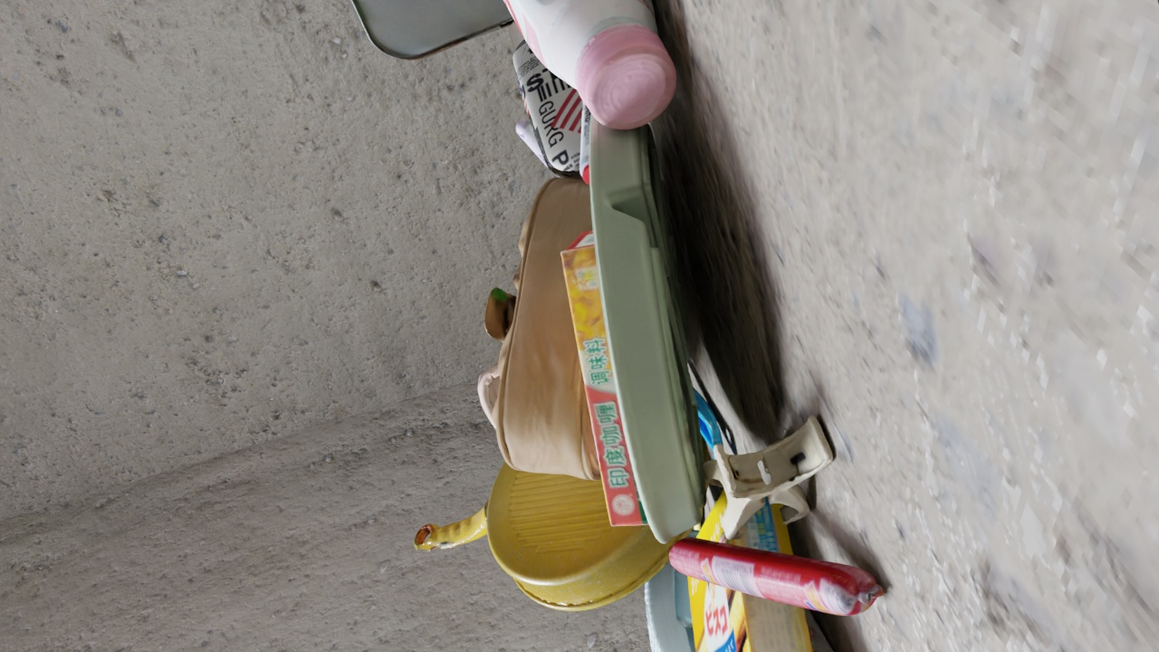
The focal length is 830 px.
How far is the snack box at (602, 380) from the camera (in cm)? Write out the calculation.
Edges: (576, 239), (628, 525)
True span ≈ 16.5 cm
Apparent span = sqrt((628 - 576)^2 + (525 - 239)^2) = 291 px
Distance from the camera = focal length * true span / apparent span = 830 * 16.5 / 291 = 47.1 cm
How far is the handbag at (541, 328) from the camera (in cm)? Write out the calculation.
Edges: (553, 178), (560, 475)
True span ≈ 20.8 cm
Apparent span = sqrt((560 - 553)^2 + (475 - 178)^2) = 297 px
Distance from the camera = focal length * true span / apparent span = 830 * 20.8 / 297 = 58.1 cm
